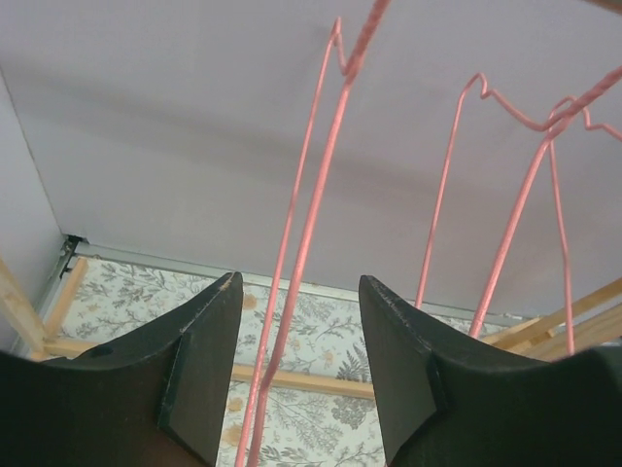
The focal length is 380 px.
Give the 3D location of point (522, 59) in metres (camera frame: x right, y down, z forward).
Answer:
(0.226, -0.183, 0.389)

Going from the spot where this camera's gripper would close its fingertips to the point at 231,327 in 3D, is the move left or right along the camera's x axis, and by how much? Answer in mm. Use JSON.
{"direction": "left", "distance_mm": 22}

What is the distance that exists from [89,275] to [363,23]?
52.9 centimetres

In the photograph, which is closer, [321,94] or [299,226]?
[321,94]

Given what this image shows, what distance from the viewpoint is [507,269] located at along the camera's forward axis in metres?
0.68

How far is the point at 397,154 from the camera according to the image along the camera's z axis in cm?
48.6

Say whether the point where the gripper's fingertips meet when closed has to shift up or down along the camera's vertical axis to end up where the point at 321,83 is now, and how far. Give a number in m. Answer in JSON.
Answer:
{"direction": "up", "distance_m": 0.181}

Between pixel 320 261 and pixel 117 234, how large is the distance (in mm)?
340

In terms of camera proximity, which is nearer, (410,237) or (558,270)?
(410,237)

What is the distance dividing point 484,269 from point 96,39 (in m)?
0.67

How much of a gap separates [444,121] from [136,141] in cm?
37.6

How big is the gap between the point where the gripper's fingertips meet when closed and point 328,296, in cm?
55.5

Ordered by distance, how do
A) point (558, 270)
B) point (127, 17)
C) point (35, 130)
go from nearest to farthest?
point (127, 17), point (35, 130), point (558, 270)

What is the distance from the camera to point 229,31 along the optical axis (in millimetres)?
369

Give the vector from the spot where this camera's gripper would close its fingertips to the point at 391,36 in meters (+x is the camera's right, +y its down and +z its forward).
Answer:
(0.088, -0.215, 0.223)

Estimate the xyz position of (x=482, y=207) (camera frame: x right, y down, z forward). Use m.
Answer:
(0.265, -0.043, 0.561)

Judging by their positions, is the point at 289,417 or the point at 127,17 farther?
the point at 289,417

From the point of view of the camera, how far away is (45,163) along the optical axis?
502mm

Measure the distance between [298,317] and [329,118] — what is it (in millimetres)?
349

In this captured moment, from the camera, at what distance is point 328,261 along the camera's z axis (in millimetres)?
666

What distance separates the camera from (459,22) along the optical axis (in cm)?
36.2

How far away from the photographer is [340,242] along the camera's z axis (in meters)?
0.63

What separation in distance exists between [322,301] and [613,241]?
1.620 ft

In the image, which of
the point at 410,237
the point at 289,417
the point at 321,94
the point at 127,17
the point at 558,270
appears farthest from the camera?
the point at 558,270

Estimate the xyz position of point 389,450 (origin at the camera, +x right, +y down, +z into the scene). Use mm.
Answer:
(22, 55, 97)

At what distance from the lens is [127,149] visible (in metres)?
0.48

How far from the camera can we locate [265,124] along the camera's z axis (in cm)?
45.1
